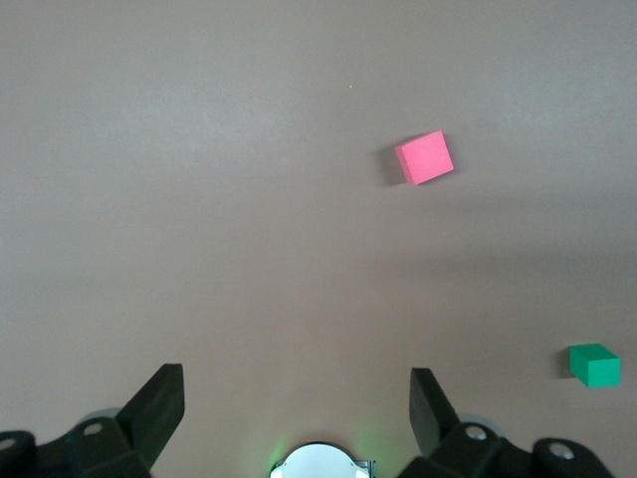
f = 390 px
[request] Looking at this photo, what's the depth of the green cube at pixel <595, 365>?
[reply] 61.9 cm
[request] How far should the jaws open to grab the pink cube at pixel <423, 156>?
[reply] 6.6 cm
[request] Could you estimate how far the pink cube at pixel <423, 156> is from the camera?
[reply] 55.1 cm
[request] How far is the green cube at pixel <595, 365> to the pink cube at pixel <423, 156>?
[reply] 44.4 cm
